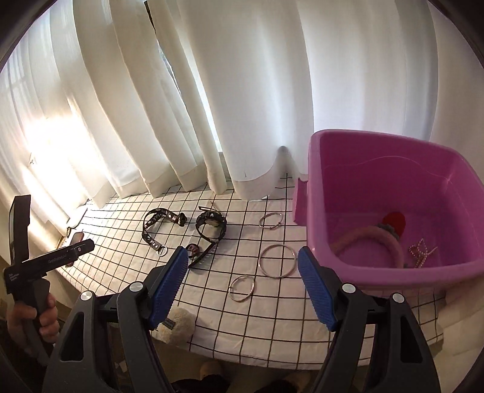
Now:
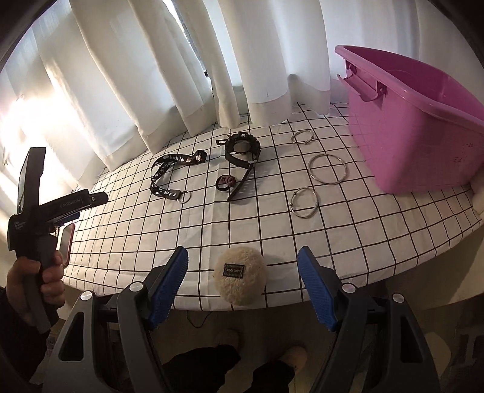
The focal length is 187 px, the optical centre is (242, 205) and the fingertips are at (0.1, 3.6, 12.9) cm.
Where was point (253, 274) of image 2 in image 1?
[179, 330]
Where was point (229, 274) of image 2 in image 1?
[165, 324]
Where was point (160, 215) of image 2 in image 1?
[143, 258]
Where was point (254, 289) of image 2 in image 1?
[178, 338]
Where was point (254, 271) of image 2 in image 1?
[180, 329]
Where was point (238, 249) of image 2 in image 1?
[177, 309]
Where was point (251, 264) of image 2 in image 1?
[179, 324]
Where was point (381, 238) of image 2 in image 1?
[294, 338]
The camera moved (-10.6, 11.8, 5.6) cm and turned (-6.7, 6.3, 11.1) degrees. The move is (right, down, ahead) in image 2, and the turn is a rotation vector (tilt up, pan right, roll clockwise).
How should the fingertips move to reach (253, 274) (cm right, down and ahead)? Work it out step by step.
Same point in image 1: (179, 330)
Lens distortion: too large to triangulate
Depth ~ 20.2 cm
Right of the camera ~ 1.2 cm
Down from the camera ~ 7.8 cm
From the fingertips = (right, down, depth) - fingertips = (1.2, 7.8, 20.2) - (0.1, 3.6, 12.9) = (1.1, 4.2, 7.3) cm
Would the fingertips close on that exact spot? no
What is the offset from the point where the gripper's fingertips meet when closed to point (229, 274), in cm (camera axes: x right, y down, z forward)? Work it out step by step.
Same point in image 1: (165, 324)
Lens distortion: too large to triangulate
Depth ~ 20.7 cm
Right of the camera ~ -1.6 cm
Down from the camera ~ 8.0 cm
From the fingertips = (right, down, depth) - fingertips = (-1.6, 8.0, 20.7) - (0.1, 3.6, 12.9) = (-1.7, 4.4, 7.8) cm
Would the fingertips close on that exact spot? no
